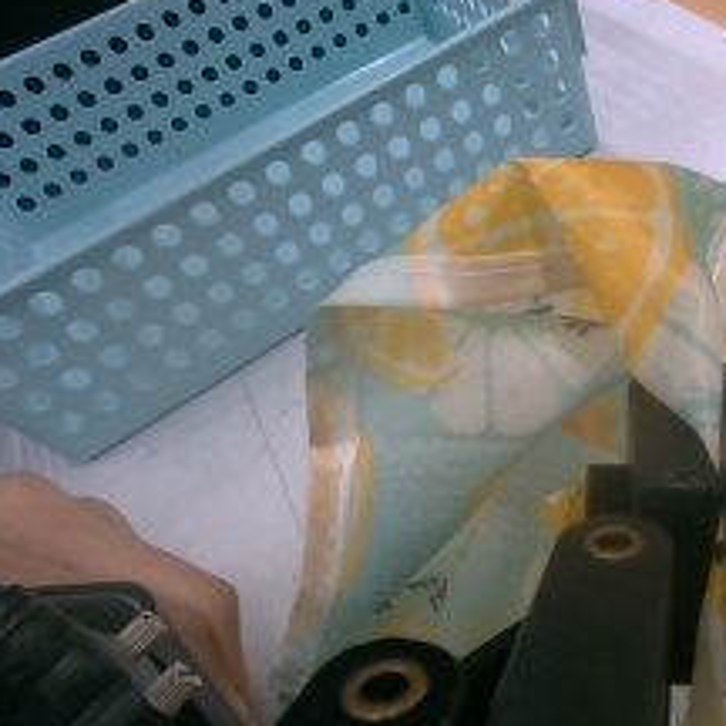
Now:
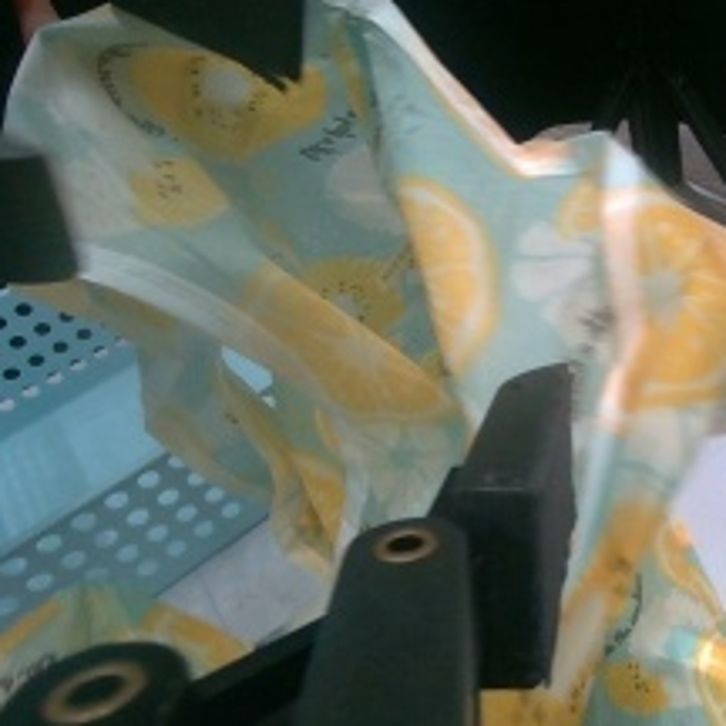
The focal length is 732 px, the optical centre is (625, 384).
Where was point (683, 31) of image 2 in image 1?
out of view
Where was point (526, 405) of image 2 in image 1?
on the gripper
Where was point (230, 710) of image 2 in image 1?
on the gripper
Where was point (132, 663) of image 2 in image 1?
on the gripper
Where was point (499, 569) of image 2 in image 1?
on the gripper
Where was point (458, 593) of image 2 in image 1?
on the gripper
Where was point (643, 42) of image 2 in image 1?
out of view
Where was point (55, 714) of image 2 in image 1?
on the gripper
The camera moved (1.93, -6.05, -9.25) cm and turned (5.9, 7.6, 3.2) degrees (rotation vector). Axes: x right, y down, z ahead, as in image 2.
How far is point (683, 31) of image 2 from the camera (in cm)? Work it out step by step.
Match in image 1: out of view, so can't triangulate
Estimated depth ≈ 138.7 cm
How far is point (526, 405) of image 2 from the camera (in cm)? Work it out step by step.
Match in image 1: it moves with the camera, so can't triangulate
Estimated depth ≈ 8.8 cm
